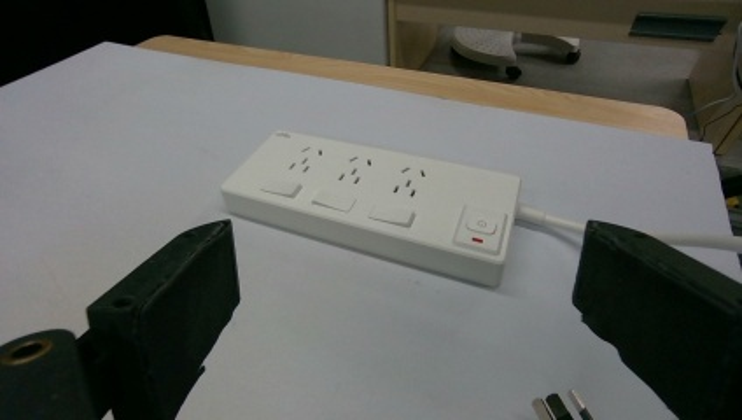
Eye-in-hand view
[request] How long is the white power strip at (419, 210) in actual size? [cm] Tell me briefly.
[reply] It's 20.8 centimetres long.
